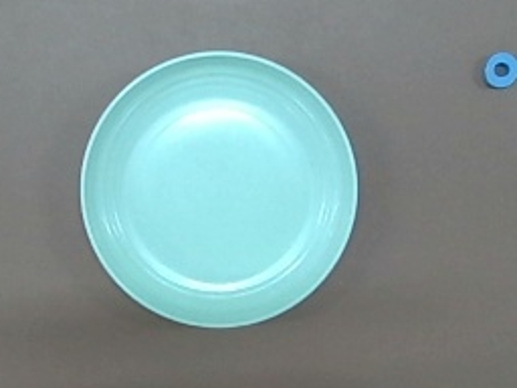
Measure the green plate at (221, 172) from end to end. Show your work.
True size ≈ 19.7 cm
Edges: (81, 189), (356, 189)
Apparent size = 356 - 81 = 275 px
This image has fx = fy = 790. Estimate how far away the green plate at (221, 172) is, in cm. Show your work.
Distance from the camera = focal length · true size / apparent size = 790 · 19.7 / 275 = 56.6 cm
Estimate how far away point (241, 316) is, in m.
0.577
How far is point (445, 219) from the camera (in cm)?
59.2
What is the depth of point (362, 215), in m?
0.590
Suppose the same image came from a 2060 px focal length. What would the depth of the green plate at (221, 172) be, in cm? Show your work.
Distance from the camera = focal length · true size / apparent size = 2060 · 19.7 / 275 = 147.6 cm
